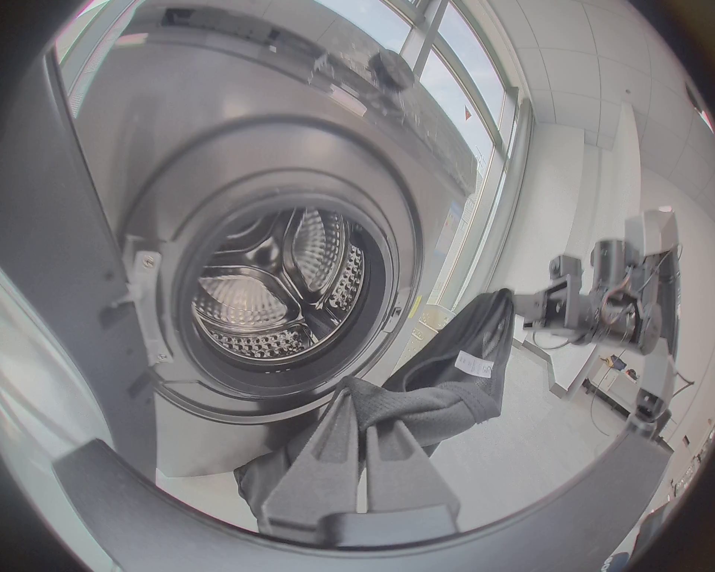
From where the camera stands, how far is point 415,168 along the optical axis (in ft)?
0.804

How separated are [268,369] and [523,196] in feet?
8.903

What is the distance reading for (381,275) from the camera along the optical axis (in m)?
0.319

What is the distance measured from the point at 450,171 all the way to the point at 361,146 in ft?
0.598

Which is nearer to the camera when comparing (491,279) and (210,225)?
(210,225)

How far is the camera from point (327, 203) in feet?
0.666

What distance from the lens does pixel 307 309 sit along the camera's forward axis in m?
0.605

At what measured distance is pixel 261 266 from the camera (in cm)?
46.3

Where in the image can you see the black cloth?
(439, 387)

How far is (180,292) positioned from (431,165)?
0.363 meters

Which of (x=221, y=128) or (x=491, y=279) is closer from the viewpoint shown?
(x=221, y=128)

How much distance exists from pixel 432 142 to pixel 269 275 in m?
0.466

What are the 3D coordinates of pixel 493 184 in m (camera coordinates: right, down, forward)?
(1.392, -1.034, 1.586)

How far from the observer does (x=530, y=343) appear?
190.4 cm

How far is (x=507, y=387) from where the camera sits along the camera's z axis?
3.381 ft

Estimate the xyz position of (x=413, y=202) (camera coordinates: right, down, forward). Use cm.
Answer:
(8.4, -12.7, 27.6)

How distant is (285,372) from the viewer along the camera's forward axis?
335 millimetres

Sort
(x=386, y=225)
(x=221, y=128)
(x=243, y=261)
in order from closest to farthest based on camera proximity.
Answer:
(x=221, y=128)
(x=386, y=225)
(x=243, y=261)
